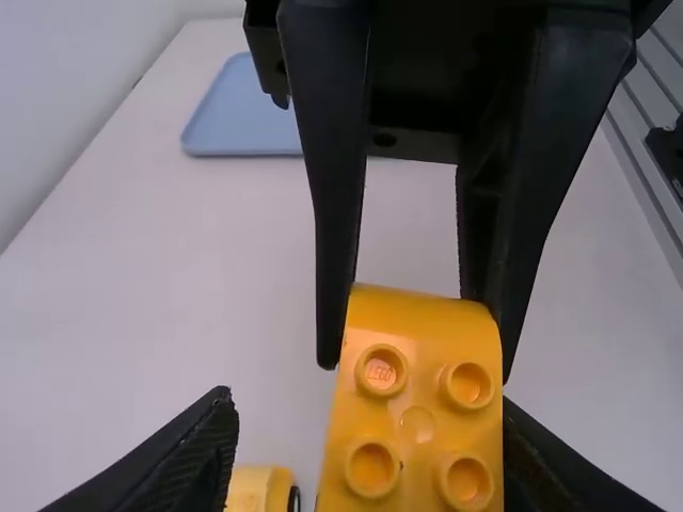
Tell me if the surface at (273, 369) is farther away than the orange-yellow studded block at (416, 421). yes
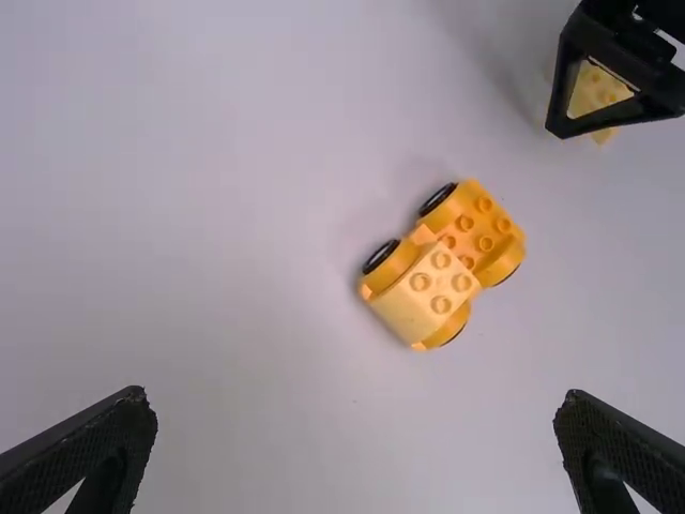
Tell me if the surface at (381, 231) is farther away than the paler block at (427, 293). yes
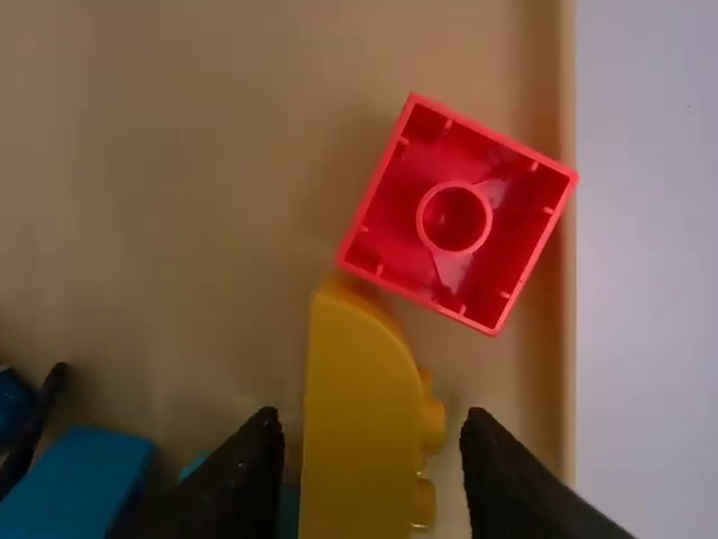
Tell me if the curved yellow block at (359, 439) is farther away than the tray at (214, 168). no
